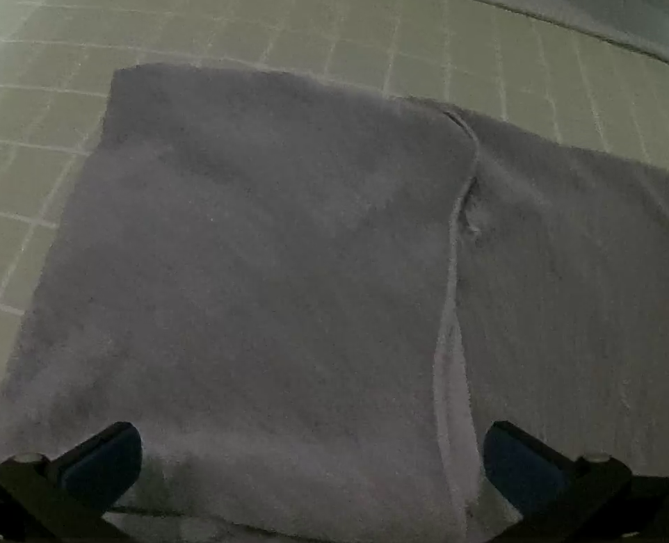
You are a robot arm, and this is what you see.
**Could you check which is nearer to the camera, pixel [40, 260] or pixel [53, 503]?
A. pixel [53, 503]
B. pixel [40, 260]**
A

**what is distance of pixel [138, 309] to the camera
A. 94.4 centimeters
B. 20.2 centimeters
C. 43.7 centimeters
D. 9.3 centimeters**
B

**What's the depth to pixel [464, 279]?
A. 10.9 centimeters
B. 15.7 centimeters
C. 22.6 centimeters**
C

**what is distance of pixel [185, 309] to the camera
A. 32.0 centimeters
B. 49.9 centimeters
C. 77.7 centimeters
D. 20.5 centimeters**
D

**How far is pixel [138, 309] away from pixel [40, 260]?
A. 10.1 centimeters
B. 5.6 centimeters
C. 18.2 centimeters**
B

